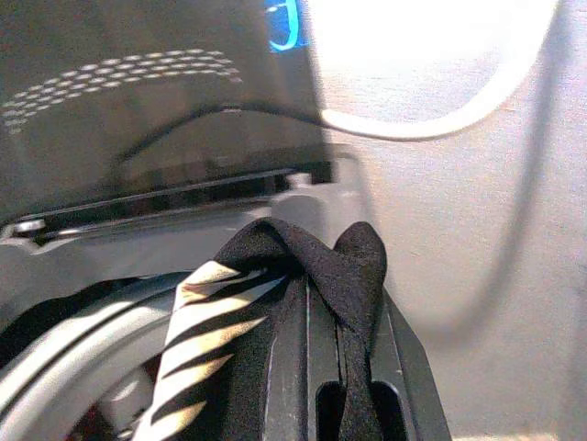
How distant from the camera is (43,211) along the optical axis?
456mm

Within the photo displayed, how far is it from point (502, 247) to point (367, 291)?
0.556m

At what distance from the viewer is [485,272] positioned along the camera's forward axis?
571 mm

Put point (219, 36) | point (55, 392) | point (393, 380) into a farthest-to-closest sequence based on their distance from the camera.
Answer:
point (55, 392)
point (219, 36)
point (393, 380)

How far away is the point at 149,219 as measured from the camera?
41.2 centimetres

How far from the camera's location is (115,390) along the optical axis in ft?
1.608

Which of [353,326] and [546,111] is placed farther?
[546,111]

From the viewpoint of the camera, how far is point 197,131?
1.299 feet

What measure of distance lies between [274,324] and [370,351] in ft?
0.075

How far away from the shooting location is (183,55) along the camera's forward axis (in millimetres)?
363

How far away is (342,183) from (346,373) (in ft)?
0.994

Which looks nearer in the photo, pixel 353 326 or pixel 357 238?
pixel 353 326

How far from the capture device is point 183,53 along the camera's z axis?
0.362m

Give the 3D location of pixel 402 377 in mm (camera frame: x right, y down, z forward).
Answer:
(20, 30, 69)

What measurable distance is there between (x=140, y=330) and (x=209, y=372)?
445 mm

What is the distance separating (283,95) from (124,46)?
16.5cm

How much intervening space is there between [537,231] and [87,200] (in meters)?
0.609

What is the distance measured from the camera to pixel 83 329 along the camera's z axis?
46.9cm

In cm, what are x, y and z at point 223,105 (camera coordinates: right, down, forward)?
(-7.2, -11.2, 37.9)

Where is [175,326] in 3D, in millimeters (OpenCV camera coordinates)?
(-32, 30, 100)

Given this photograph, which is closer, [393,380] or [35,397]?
[393,380]

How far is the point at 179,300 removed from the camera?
0.105 metres

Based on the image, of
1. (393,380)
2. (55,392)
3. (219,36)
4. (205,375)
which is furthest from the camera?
(55,392)
